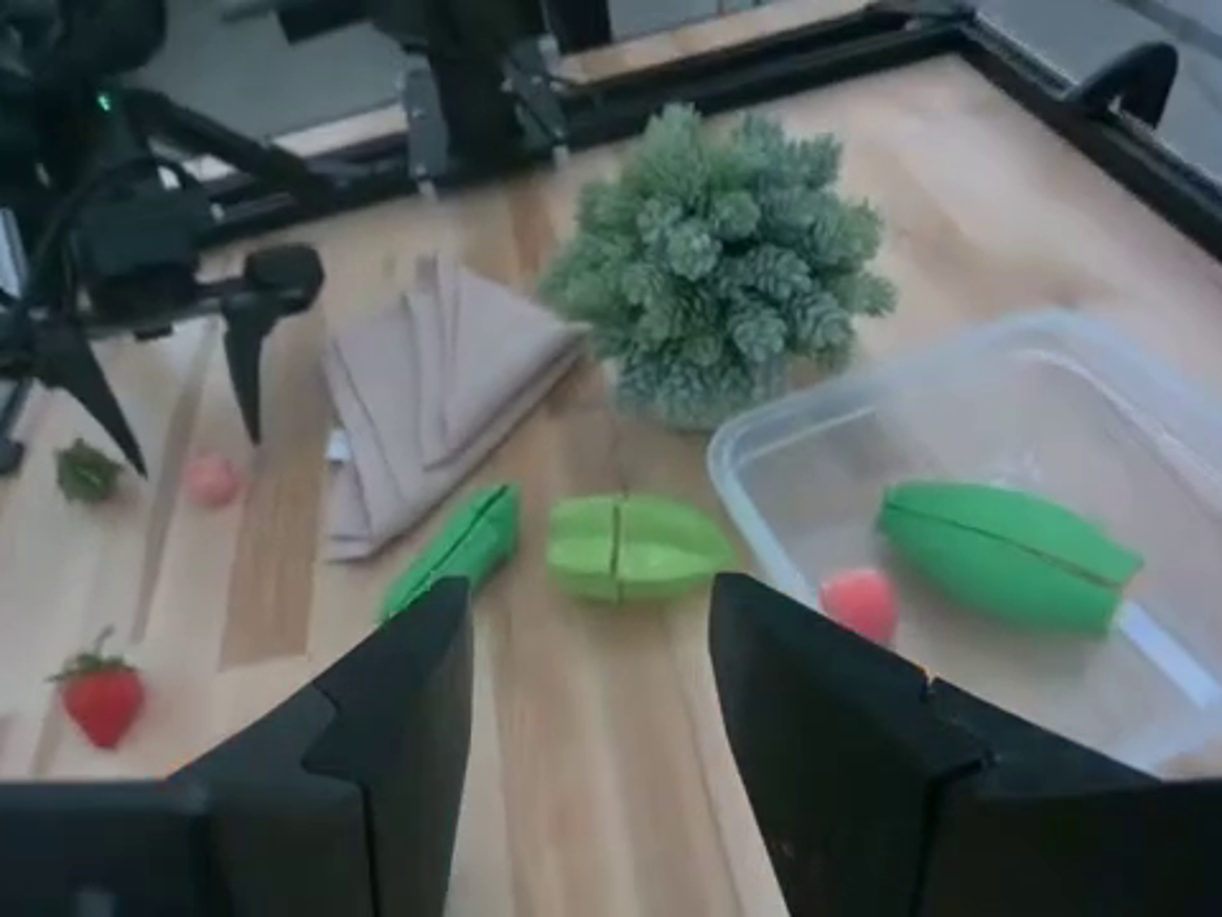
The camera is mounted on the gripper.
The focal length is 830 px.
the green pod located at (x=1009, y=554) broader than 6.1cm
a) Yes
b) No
b)
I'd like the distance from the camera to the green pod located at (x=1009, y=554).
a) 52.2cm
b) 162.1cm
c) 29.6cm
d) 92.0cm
c)
